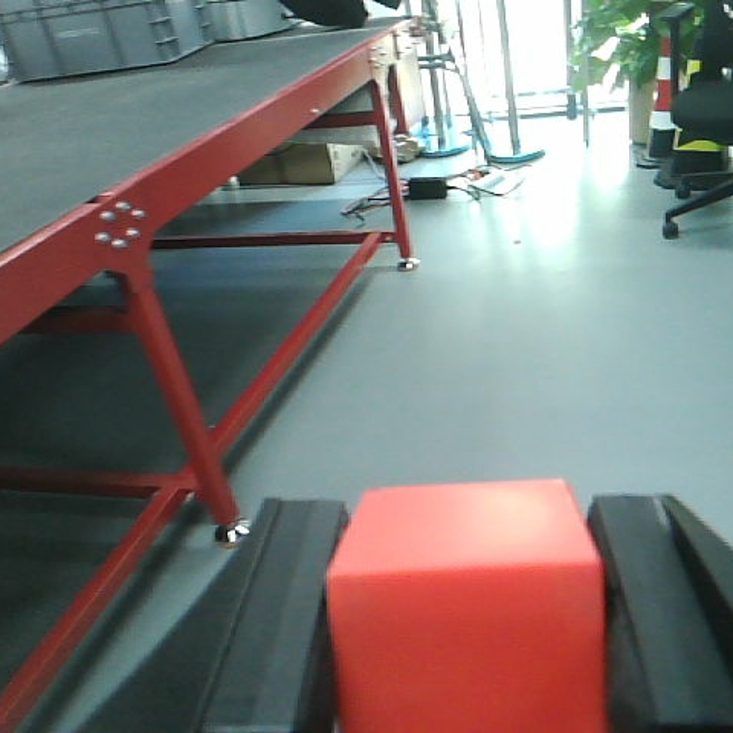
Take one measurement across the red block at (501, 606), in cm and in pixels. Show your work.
Physical size: about 3.3 cm
Edges: (329, 610), (604, 605)
Size in the image = sqrt((604 - 329)^2 + (610 - 605)^2) = 275 px
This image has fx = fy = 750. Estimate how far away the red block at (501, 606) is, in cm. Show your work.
Distance from the camera = focal length * physical size / size in the image = 750 * 3.3 / 275 = 9.0 cm
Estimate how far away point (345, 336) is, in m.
2.300
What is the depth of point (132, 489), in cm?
159.4
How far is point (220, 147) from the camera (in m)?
1.516
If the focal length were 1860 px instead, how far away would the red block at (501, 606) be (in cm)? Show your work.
Distance from the camera = focal length * physical size / size in the image = 1860 * 3.3 / 275 = 22.3 cm
